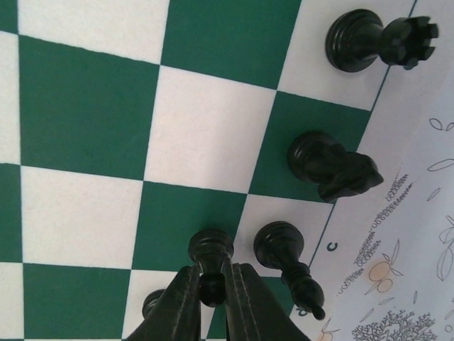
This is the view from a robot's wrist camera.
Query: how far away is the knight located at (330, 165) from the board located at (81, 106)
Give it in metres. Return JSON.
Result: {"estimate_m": 0.075}
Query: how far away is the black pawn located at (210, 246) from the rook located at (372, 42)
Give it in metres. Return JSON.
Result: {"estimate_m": 0.079}
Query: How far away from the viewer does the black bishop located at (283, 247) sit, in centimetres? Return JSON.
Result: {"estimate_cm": 11.0}
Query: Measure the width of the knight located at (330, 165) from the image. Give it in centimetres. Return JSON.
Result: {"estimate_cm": 1.7}
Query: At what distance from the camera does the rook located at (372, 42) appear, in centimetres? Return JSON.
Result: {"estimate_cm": 7.9}
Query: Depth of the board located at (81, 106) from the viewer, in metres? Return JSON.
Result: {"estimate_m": 0.089}
